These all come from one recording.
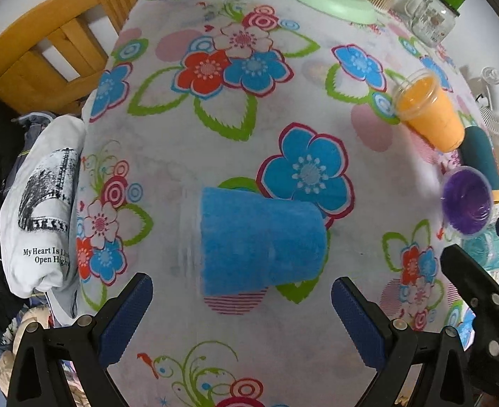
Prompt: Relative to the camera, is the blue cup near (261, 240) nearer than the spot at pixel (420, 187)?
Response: yes

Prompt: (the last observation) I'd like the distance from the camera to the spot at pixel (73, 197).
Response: 29.7 centimetres

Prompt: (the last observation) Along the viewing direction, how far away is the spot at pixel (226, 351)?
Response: 14.9 centimetres

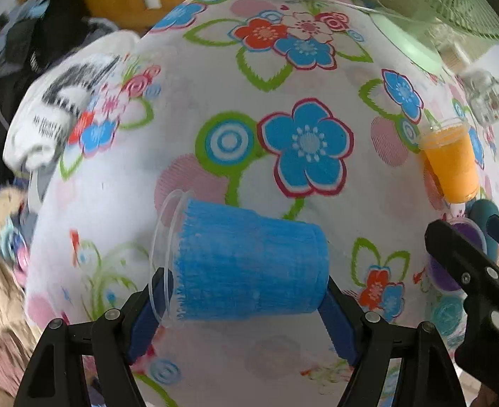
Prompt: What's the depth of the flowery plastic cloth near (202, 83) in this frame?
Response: 17.5 centimetres

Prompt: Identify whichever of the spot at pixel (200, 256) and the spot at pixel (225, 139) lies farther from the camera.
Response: the spot at pixel (225, 139)

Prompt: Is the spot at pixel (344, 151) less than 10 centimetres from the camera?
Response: no

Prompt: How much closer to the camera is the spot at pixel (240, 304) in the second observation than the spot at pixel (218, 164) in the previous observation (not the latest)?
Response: 9.2 centimetres

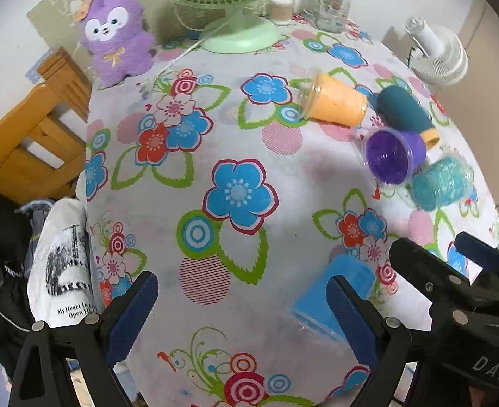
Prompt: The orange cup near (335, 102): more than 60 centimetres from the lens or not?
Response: no

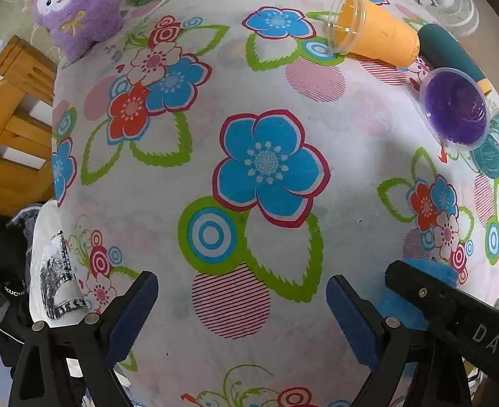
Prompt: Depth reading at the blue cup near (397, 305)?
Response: 13.2 centimetres

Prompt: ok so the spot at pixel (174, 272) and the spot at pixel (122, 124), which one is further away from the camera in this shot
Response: the spot at pixel (122, 124)

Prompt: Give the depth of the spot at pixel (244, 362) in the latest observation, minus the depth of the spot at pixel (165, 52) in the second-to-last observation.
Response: -23.2 centimetres

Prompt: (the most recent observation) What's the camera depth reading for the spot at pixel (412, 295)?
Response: 8.8 centimetres

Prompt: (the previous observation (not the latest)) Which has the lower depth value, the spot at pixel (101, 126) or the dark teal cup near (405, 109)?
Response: the dark teal cup near (405, 109)

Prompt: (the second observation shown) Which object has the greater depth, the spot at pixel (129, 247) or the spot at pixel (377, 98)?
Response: the spot at pixel (377, 98)

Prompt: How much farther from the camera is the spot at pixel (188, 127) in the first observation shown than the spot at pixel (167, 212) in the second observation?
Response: 2.6 centimetres

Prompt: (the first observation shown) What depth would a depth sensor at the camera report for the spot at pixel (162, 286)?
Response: 15.6 centimetres

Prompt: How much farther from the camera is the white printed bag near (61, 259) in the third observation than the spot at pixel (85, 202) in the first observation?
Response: 16.2 centimetres

